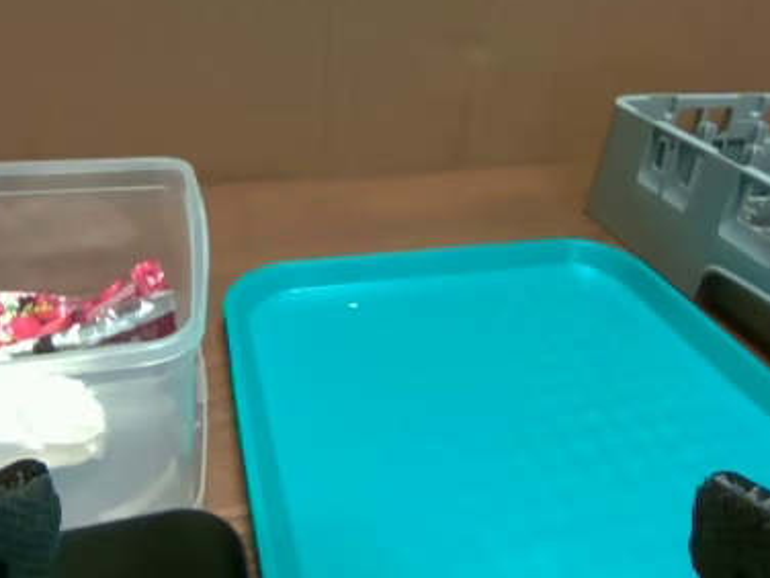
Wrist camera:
Are my fingertips within 20 in of the teal tray seen at 496,400? (Y/N)
Y.
